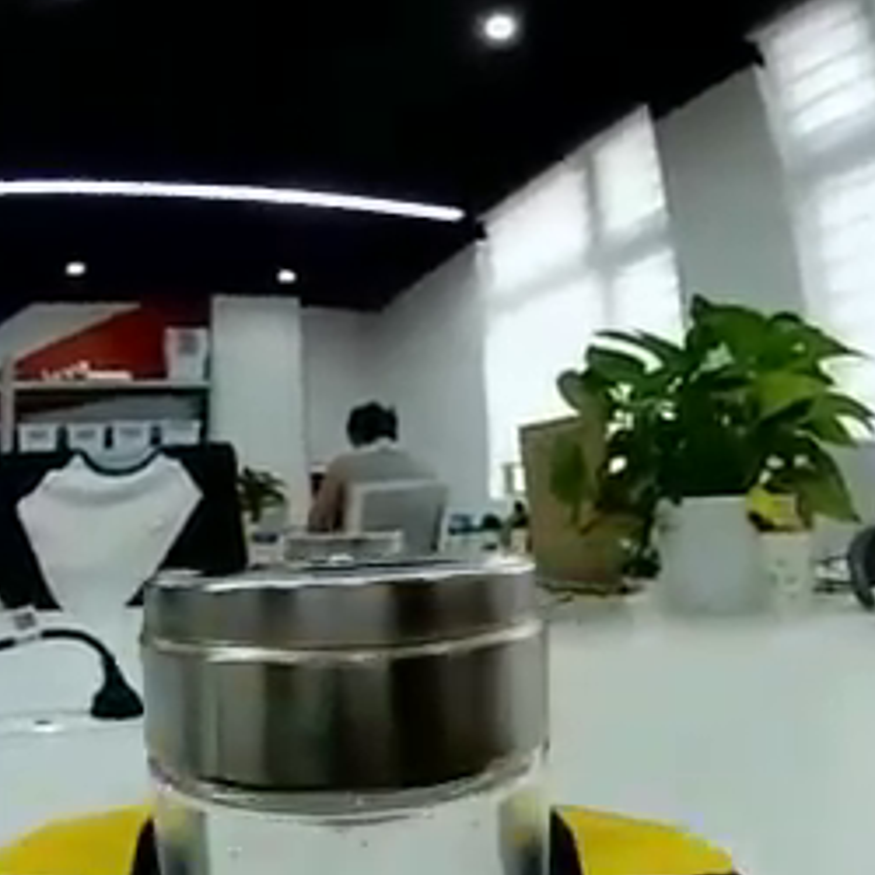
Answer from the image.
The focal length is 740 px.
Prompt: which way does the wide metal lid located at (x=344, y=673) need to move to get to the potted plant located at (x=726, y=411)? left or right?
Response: right

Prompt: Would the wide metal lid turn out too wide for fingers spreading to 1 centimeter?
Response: yes

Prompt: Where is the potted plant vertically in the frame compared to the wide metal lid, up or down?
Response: up

